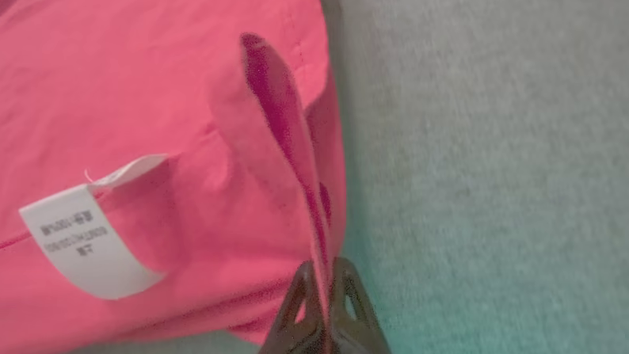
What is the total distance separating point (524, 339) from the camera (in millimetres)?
109

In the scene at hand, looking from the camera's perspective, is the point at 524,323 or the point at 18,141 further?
the point at 18,141

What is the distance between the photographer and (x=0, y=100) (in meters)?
0.218

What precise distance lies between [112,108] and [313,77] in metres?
0.100

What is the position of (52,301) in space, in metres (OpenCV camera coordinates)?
(-0.100, 0.047, 0.143)

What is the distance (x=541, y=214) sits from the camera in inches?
4.85

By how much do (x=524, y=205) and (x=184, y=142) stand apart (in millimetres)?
129

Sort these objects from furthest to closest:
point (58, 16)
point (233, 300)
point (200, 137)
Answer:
point (58, 16), point (200, 137), point (233, 300)

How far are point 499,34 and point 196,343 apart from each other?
0.162m

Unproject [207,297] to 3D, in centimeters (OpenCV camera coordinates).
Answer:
(-3.7, 4.1, 12.9)

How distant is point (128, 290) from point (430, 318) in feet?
0.335

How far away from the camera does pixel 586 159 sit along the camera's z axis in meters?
0.127

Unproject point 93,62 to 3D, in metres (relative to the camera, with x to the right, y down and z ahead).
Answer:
(-0.114, -0.059, 0.213)

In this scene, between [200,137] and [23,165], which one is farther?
[23,165]

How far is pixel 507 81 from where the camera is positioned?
5.78 inches

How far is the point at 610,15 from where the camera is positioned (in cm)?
15.0

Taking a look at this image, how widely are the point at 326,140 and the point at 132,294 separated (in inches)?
3.47

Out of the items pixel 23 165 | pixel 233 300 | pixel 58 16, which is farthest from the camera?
pixel 58 16

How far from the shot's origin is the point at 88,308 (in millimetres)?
139

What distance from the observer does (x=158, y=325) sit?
0.134m

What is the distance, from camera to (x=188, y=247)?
0.138m

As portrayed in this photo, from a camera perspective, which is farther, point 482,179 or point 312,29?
point 312,29
